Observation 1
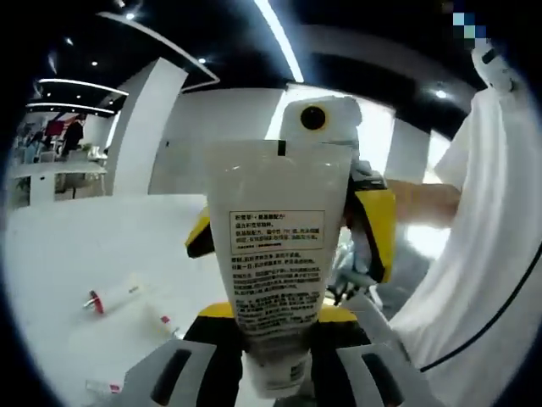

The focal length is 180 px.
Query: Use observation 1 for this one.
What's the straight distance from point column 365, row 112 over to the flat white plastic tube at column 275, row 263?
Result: 2.77m
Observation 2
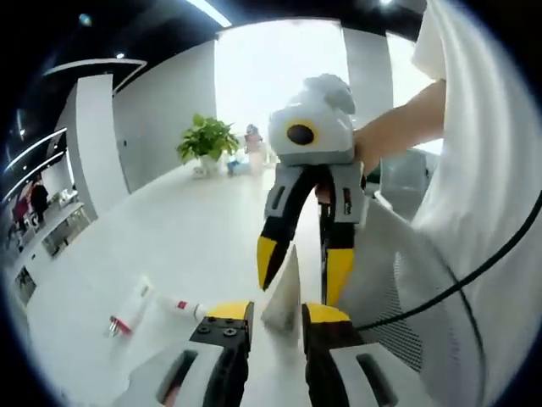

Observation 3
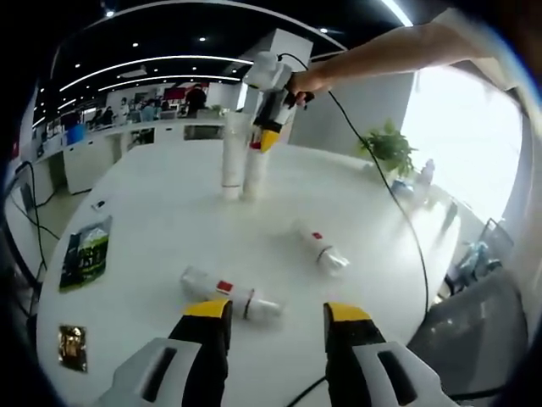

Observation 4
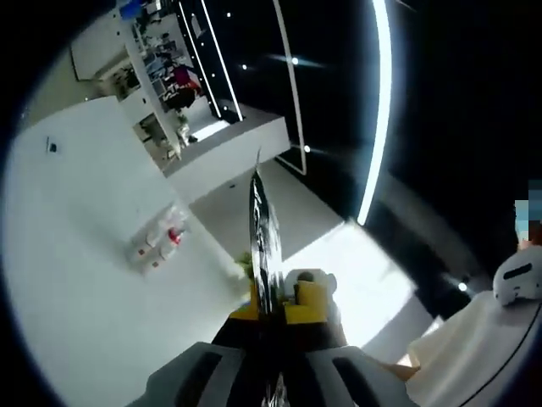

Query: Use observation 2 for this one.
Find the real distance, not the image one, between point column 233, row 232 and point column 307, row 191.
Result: 0.33m
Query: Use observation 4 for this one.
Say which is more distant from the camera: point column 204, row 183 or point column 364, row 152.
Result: point column 204, row 183
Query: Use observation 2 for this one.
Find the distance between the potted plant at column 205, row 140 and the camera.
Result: 0.86m
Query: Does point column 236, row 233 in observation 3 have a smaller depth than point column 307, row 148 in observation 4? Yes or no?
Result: yes
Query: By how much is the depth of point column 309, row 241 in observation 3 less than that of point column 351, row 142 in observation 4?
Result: 2.17m
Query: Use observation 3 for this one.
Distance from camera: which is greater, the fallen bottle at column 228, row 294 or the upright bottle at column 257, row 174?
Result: the upright bottle
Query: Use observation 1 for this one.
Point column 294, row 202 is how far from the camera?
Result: 0.06m
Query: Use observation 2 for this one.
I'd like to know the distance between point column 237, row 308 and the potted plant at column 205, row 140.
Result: 0.99m
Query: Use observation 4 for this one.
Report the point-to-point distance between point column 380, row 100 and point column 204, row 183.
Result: 2.67m
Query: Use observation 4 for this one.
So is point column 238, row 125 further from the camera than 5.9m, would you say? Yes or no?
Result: no
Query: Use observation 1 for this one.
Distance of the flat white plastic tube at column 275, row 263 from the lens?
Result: 0.06m
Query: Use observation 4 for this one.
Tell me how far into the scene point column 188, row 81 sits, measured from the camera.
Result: 3.01m
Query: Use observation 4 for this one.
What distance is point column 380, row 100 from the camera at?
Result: 1.12m
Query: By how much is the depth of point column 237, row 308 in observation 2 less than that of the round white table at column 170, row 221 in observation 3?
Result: 0.19m
